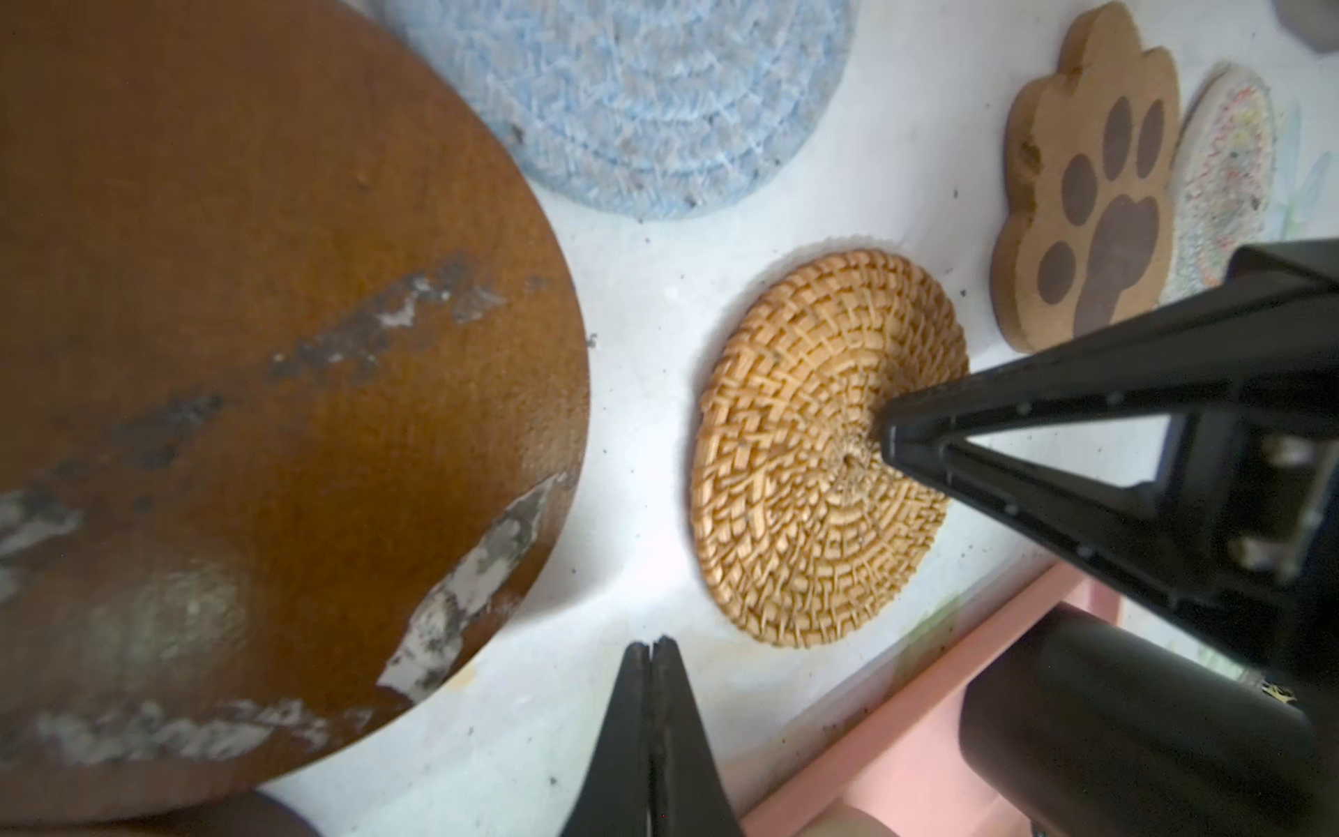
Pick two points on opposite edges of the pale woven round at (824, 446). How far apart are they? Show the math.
Actual span ≈ 10.1 cm
Opposite edges: (794, 646), (855, 251)
Span in the image = √((855 − 794)² + (646 − 251)²) = 400 px
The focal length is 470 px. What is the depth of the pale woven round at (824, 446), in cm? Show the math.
Distance from the camera = focal length × actual span ÷ span in the image = 470 × 10.1 ÷ 400 = 11.9 cm
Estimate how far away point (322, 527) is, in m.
0.072
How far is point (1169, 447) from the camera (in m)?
0.108
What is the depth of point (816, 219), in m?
0.117
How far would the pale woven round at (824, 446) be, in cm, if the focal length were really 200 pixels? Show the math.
Distance from the camera = focal length × actual span ÷ span in the image = 200 × 10.1 ÷ 400 = 5.0 cm
